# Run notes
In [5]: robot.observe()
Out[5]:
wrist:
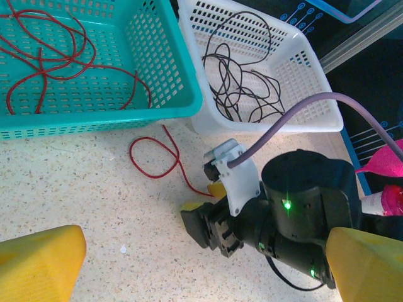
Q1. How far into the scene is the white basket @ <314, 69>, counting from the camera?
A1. 21.4 inches

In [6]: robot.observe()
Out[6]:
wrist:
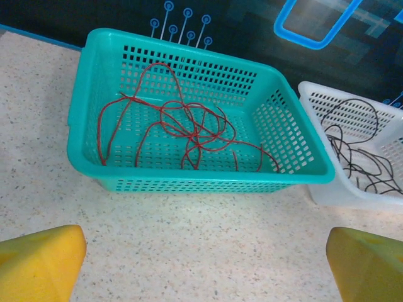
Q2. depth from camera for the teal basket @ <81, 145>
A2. 9.6 inches

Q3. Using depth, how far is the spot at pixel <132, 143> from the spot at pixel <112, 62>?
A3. 5.3 inches

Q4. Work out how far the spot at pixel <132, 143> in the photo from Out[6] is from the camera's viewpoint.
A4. 15.2 inches

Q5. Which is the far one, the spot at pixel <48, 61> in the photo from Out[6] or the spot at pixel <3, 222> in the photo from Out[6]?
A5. the spot at pixel <48, 61> in the photo from Out[6]

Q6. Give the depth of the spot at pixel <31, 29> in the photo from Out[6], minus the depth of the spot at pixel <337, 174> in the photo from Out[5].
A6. 11.5 inches

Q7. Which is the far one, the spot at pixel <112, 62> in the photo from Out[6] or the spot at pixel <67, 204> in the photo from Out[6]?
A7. the spot at pixel <112, 62> in the photo from Out[6]

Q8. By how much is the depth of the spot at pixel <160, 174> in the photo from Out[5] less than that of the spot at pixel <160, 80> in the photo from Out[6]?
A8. 2.9 inches

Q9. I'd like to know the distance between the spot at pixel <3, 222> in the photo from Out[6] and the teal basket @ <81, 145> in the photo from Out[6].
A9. 5.3 inches

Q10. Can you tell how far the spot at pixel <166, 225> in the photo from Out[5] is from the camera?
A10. 13.5 inches

